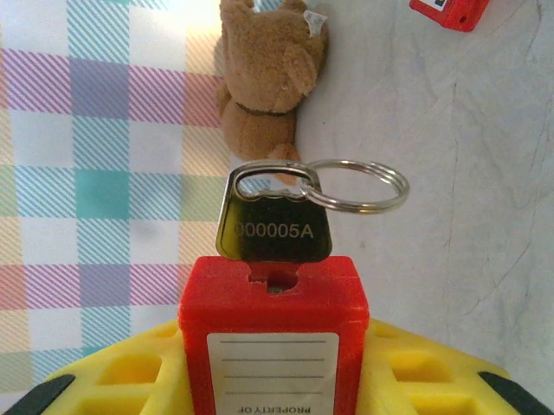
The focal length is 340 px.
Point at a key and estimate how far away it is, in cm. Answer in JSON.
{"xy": [266, 226], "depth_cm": 7.1}
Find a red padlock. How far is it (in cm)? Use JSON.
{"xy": [268, 352], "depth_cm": 7.0}
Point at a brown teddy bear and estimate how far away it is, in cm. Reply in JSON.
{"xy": [273, 52], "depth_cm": 36.9}
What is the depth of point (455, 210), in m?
0.206
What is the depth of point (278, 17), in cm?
37.2
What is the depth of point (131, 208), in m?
0.606
